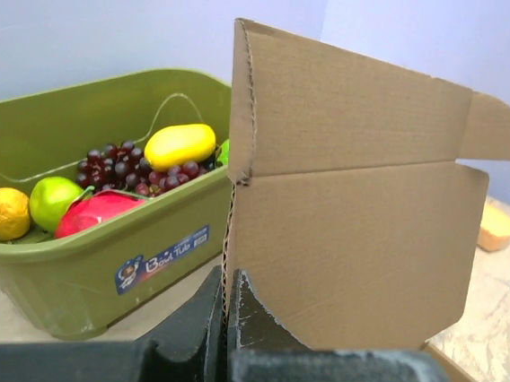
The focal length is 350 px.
Does a leftward nudge carry the box at pixel (356,212) toward the centre or away from the centre of the image?
1: toward the centre 2: away from the centre
1: toward the centre
A puck slides from the olive plastic tub at pixel (66,282) horizontally toward the left border of the image. Will it go over the image's central vertical line?
1: yes 2: no
2: no
